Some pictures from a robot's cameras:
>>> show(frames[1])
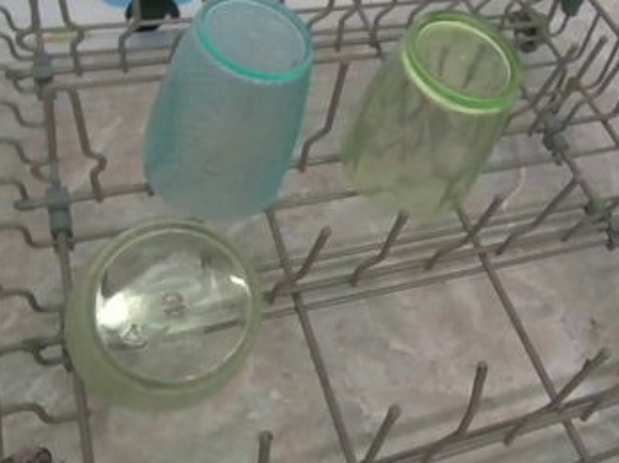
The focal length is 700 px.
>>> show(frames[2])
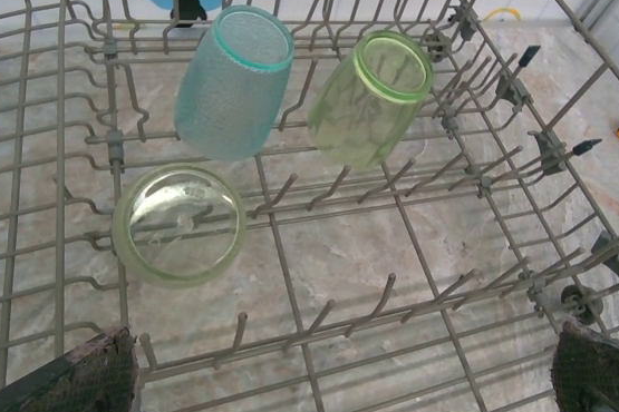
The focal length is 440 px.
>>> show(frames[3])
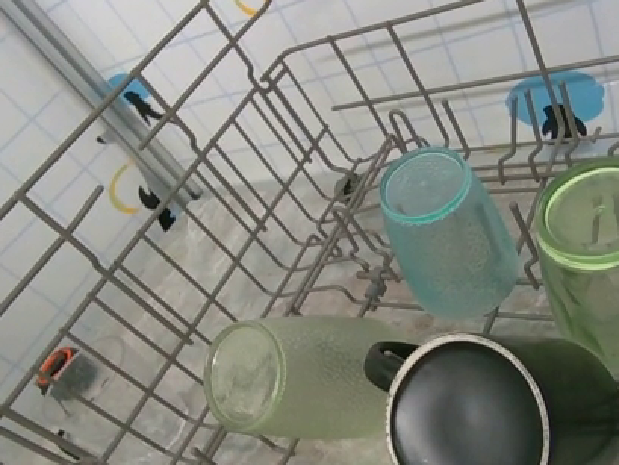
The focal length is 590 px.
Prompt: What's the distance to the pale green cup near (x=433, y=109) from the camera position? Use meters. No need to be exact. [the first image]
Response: ~0.33 metres.

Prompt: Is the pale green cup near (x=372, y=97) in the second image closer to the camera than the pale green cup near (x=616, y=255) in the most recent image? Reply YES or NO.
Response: NO.

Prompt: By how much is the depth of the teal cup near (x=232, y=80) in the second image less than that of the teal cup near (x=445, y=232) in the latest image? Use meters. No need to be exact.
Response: 0.05 metres.

